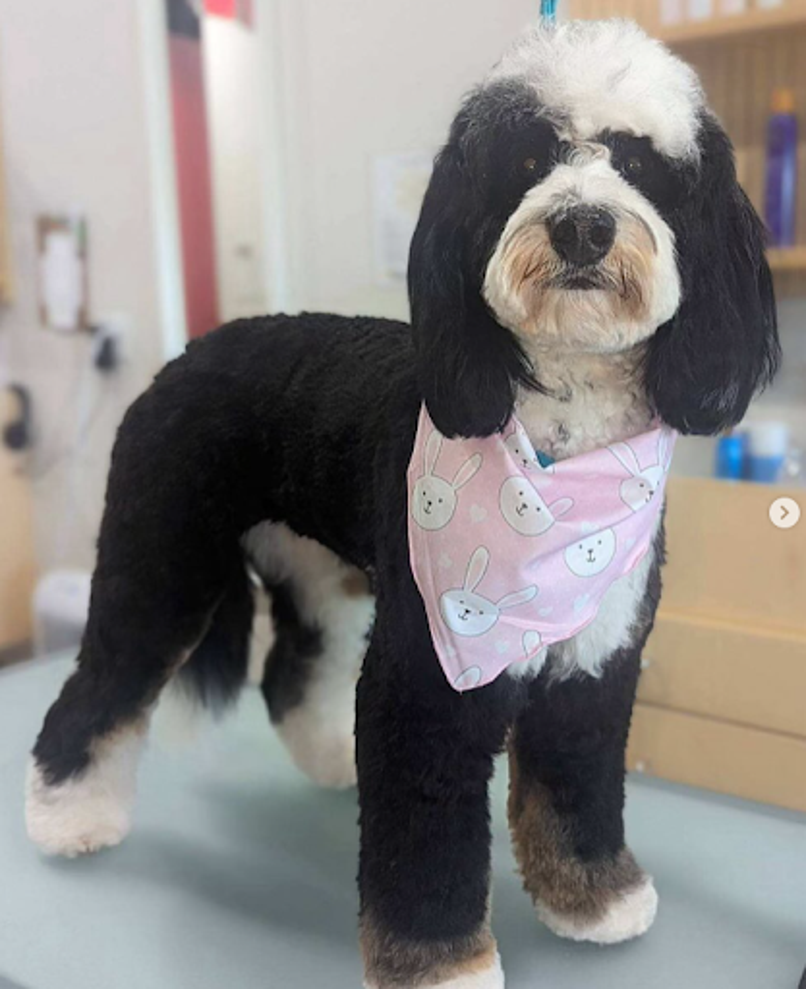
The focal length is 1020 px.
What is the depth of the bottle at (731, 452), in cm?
132.2
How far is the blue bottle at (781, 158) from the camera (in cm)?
132.0
